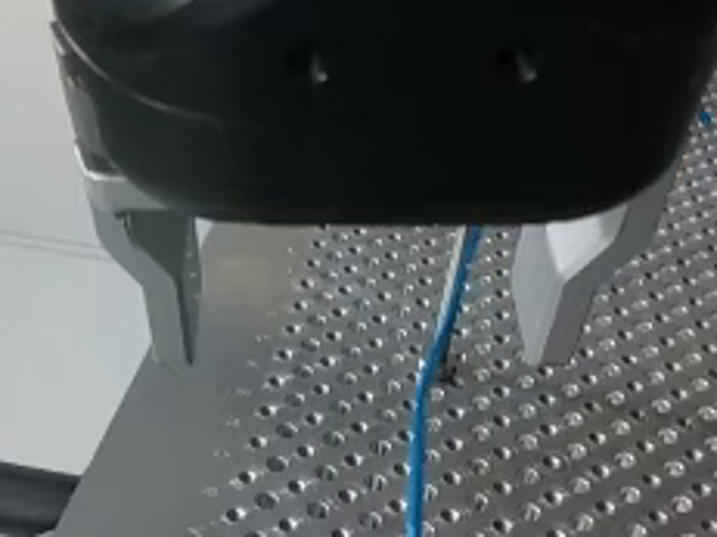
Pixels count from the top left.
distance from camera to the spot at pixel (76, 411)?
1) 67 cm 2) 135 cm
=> 2
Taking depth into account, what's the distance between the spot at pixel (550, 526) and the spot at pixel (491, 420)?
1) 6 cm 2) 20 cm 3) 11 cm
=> 1
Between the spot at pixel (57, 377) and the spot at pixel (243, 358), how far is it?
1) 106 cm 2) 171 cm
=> 1
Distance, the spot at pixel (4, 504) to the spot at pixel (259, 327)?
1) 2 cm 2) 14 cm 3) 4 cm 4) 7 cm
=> 2
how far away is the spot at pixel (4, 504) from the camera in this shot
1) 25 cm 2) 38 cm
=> 2
